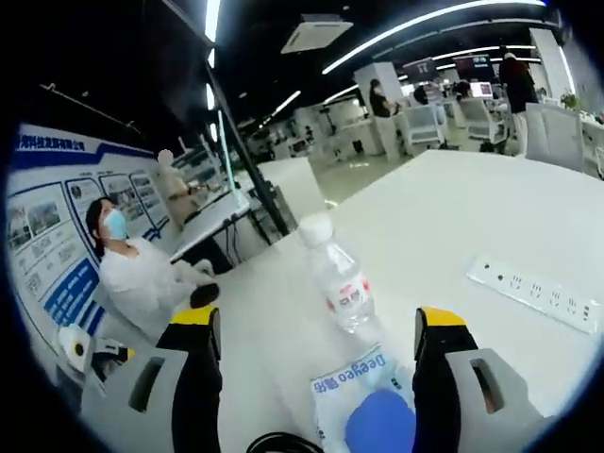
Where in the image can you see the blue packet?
(363, 411)

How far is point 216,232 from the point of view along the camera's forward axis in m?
0.456

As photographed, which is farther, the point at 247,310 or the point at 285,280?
the point at 285,280

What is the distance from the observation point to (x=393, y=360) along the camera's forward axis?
0.569 feet

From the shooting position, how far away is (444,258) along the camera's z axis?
0.285m

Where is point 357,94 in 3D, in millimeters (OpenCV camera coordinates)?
(1114, -3167, 4245)

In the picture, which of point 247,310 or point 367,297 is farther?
point 247,310

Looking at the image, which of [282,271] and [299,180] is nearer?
[282,271]

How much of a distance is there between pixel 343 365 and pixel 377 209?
0.409m

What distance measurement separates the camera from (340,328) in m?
0.260

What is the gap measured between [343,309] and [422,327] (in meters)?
0.137

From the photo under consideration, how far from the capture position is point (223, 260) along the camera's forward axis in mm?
1825

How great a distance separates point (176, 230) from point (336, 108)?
4738 mm

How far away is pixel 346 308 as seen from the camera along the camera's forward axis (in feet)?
0.677

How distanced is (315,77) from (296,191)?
398.4 cm

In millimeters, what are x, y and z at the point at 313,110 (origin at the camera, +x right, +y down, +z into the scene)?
(16, -2756, 4507)

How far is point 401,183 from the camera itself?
60.1 centimetres

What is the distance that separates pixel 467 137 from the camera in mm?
1841
